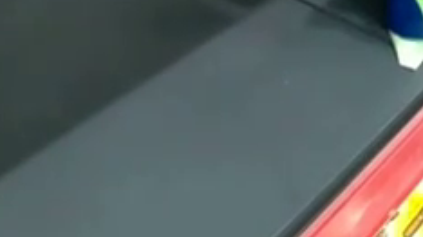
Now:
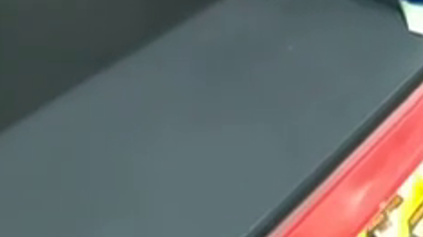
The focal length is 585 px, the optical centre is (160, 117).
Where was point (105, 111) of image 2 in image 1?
[111, 146]
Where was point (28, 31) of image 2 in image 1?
[36, 65]
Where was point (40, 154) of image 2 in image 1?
[50, 189]
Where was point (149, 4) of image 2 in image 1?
[151, 37]
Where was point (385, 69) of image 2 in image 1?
[377, 104]
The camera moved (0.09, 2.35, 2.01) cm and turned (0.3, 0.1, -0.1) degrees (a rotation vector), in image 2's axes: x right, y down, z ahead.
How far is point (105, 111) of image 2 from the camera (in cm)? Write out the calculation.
Same point in image 1: (111, 146)
Lens distortion: small
Without the rotation = (111, 146) rotated by (-0.3, -0.1, 0.1) degrees = (110, 149)
Shift in y = 149 - 111 = 38 px
Pixels from centre = 149 - 117 = 32 px
Depth = (focal length * move down - pixels from centre * move ahead) / shift = (585 * 2.35 - 32 * 2.01) / 38 = (1374.75 - 64.32) / 38 = 1310.43 / 38 = 34.5 cm
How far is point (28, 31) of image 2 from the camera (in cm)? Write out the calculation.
Same point in image 1: (36, 65)
Lens distortion: small
Without the rotation = (36, 65) rotated by (-0.3, -0.1, 0.1) degrees = (35, 68)
Shift in y = 68 - 31 = 37 px
Pixels from centre = 68 - 117 = -49 px
Depth = (focal length * move down - pixels from centre * move ahead) / shift = (585 * 2.35 - (-49) * 2.01) / 37 = (1374.75 - (-98.49)) / 37 = 1473.24 / 37 = 39.8 cm
